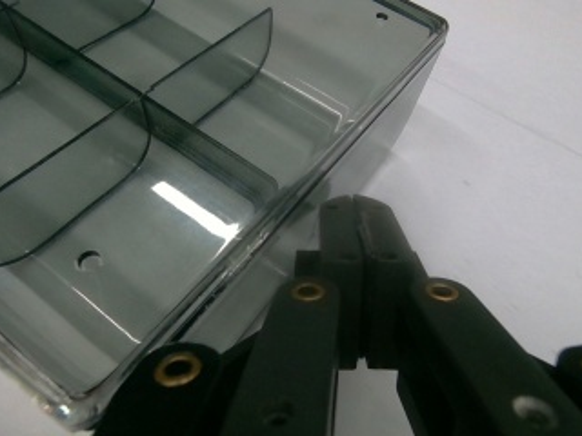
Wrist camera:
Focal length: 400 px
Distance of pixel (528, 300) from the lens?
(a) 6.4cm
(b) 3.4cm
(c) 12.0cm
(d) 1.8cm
(c) 12.0cm
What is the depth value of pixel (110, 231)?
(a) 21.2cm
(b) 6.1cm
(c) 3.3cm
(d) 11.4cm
(d) 11.4cm
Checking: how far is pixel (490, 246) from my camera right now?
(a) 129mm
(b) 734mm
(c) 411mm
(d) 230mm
(a) 129mm
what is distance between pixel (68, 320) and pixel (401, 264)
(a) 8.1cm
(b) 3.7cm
(a) 8.1cm
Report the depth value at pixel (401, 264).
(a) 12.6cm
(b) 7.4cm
(b) 7.4cm
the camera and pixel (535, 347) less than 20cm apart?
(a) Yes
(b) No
(a) Yes
